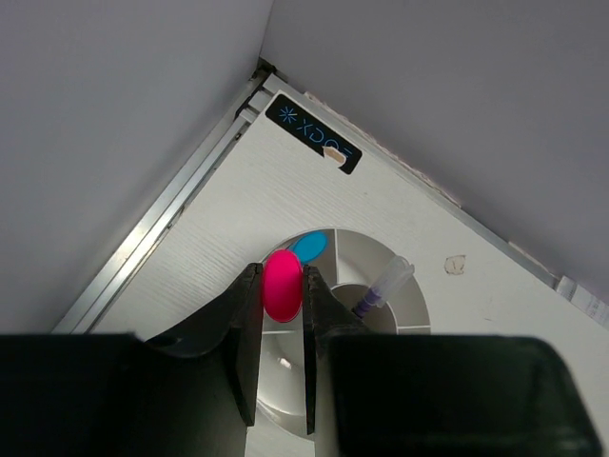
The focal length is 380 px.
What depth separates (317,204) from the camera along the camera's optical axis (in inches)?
15.06

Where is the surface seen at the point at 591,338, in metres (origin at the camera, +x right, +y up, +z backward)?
(0.353, -0.128, -0.444)

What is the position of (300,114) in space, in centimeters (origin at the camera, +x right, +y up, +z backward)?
(0.3, 12.6, -40.1)

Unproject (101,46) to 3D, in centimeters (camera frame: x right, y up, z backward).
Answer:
(-8.9, 8.4, -16.7)

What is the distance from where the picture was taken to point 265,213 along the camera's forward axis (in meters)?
0.365

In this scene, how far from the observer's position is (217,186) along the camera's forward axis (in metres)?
0.357

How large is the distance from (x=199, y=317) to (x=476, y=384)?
69 mm

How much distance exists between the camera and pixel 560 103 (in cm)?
29.3

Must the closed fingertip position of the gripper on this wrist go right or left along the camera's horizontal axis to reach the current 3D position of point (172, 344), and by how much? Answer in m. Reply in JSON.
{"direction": "left", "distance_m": 0.019}

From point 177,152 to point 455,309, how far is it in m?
0.330

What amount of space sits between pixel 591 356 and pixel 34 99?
574 mm

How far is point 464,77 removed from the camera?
0.316 metres

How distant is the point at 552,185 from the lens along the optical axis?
14.30 inches

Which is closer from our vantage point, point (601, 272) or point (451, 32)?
point (451, 32)

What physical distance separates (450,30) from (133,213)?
0.309 m

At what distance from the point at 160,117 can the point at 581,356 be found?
20.36 inches

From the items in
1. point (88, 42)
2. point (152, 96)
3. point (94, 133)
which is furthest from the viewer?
point (152, 96)

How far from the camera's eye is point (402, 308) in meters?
0.293

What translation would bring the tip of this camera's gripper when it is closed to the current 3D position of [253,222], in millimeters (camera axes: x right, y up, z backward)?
(-37, 26, -210)

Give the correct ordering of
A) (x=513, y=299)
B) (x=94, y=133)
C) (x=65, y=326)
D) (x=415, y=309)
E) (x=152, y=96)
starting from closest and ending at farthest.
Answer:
1. (x=94, y=133)
2. (x=152, y=96)
3. (x=415, y=309)
4. (x=65, y=326)
5. (x=513, y=299)

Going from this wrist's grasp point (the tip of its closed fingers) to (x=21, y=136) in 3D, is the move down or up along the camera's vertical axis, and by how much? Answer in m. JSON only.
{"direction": "up", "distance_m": 0.057}

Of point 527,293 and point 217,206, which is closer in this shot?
point 217,206

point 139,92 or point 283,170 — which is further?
point 283,170

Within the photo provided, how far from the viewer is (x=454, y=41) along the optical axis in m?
0.294

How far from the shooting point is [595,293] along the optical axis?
0.467 m

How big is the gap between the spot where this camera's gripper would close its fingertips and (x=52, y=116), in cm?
12.7

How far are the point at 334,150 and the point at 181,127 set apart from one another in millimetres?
160
